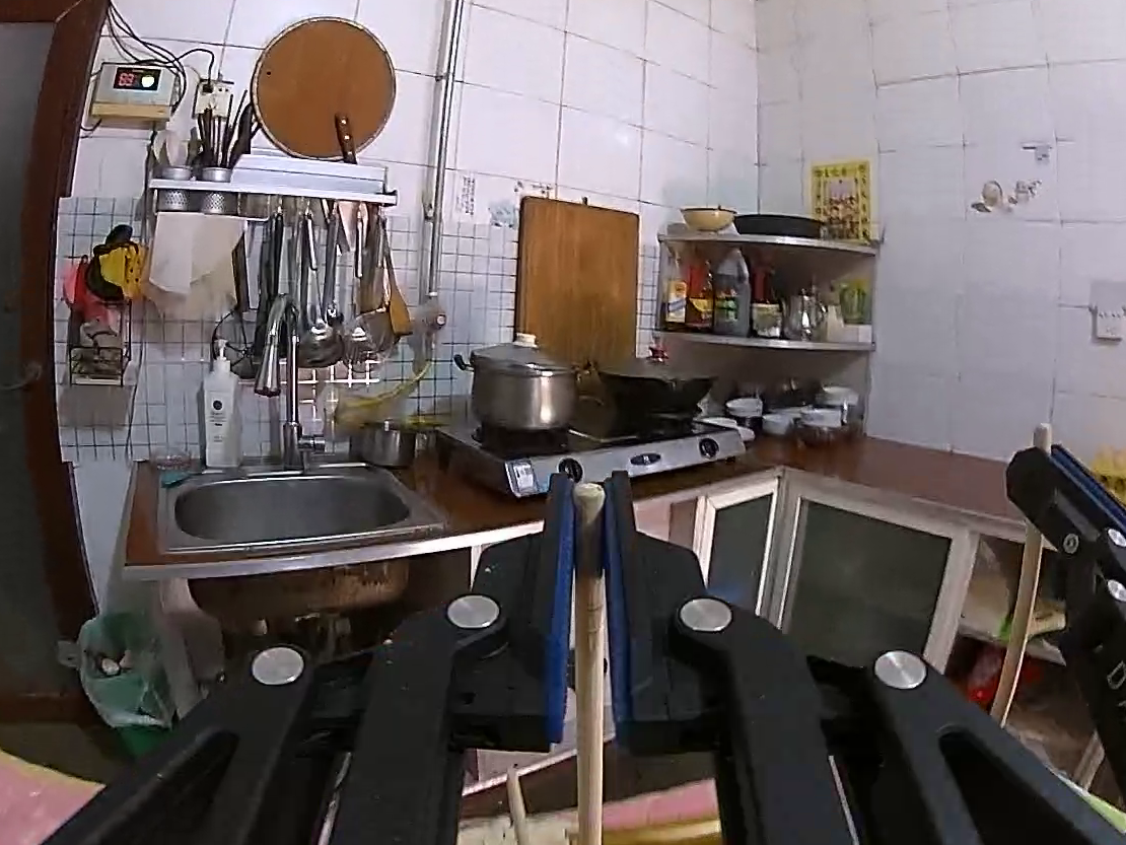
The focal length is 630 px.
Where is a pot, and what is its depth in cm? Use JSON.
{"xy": [522, 385], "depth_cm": 132.8}
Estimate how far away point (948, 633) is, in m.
1.187
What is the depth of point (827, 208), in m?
2.122
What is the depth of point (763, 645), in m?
0.067
